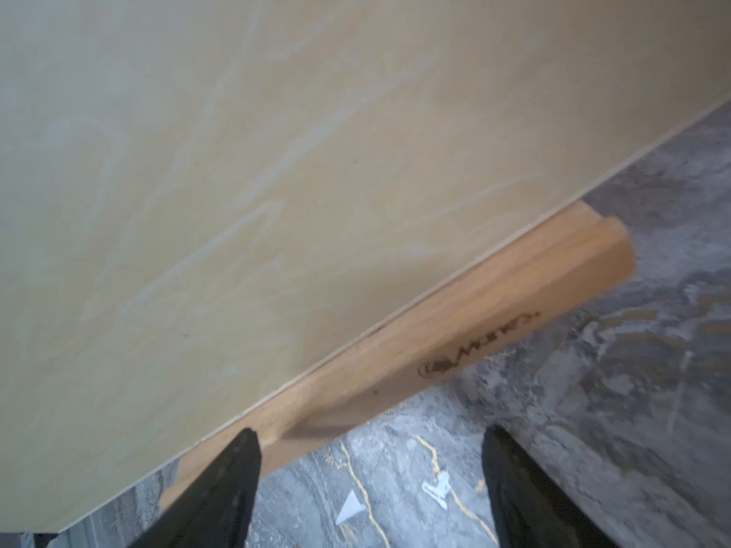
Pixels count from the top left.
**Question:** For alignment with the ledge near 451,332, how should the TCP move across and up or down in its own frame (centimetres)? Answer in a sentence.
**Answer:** The sideways and vertical offset from the gripper's axis to the ledge near 451,332 is 2.0 cm right and 3.6 cm up.

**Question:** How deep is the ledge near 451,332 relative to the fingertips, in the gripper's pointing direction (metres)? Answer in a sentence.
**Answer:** The gripper's remaining advance to be level with the ledge near 451,332 is 0.005 m.

